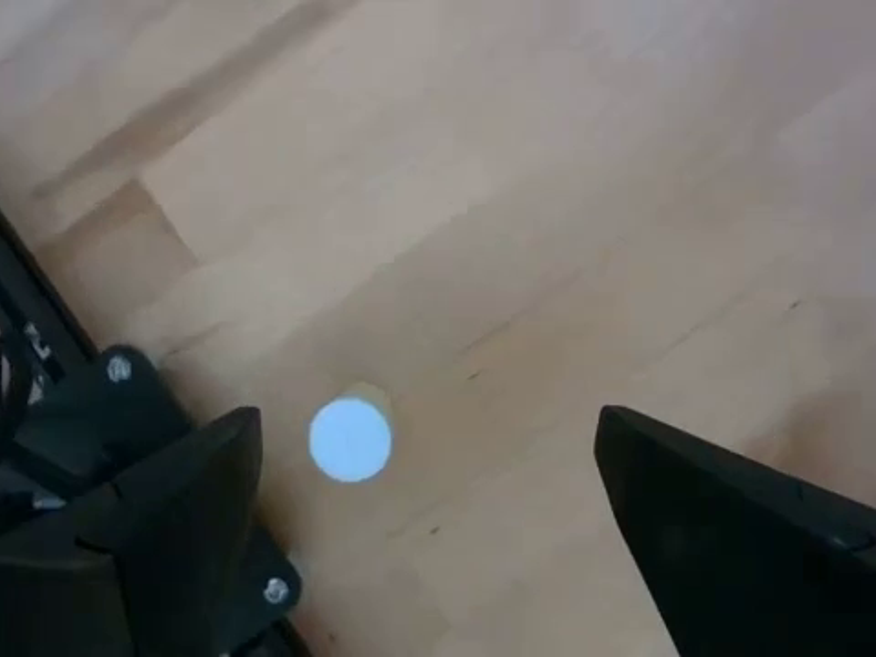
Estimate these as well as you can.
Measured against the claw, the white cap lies left.
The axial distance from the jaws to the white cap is 7 cm.
